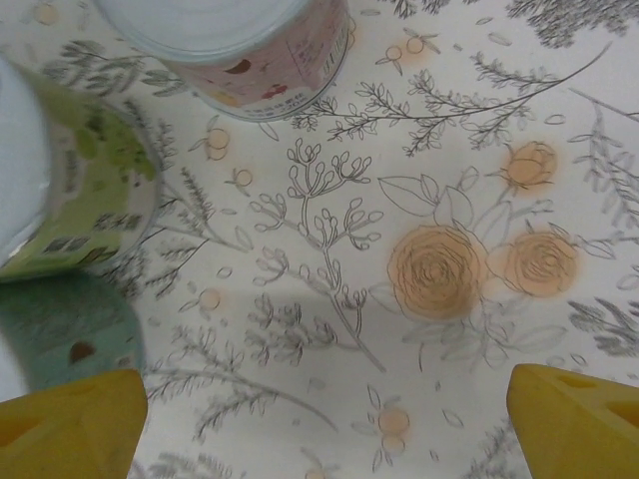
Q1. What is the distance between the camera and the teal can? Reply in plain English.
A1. Around 13.3 cm.

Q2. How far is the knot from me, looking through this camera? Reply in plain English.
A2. This image doesn't seem to have a knot in it.

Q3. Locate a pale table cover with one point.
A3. (439, 150)

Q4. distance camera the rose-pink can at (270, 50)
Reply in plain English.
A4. 10.9 cm from the camera.

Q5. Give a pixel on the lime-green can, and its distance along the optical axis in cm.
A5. (90, 190), 12.6 cm

